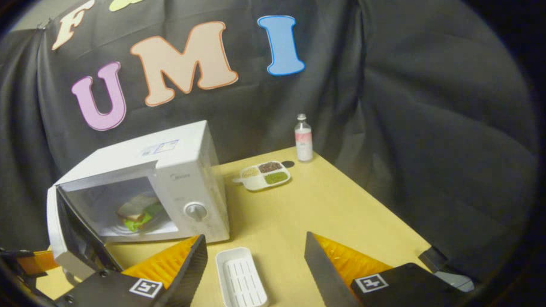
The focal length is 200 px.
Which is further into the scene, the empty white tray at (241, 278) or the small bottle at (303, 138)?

the small bottle

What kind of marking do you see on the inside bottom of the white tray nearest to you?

Rows of small slots or lines

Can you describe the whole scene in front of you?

I see a pale wooden table with a white microwave on the left, its door open and what looks like a sandwich inside. A white tray lies near my fingers, with a divided dish holding small items and a bottle with a pinkish label further back. Behind the table hangs a black cloth decorated with large colourful letters.

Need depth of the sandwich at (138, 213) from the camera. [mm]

378 mm

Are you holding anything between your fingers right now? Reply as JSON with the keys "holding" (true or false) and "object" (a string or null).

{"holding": false, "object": null}

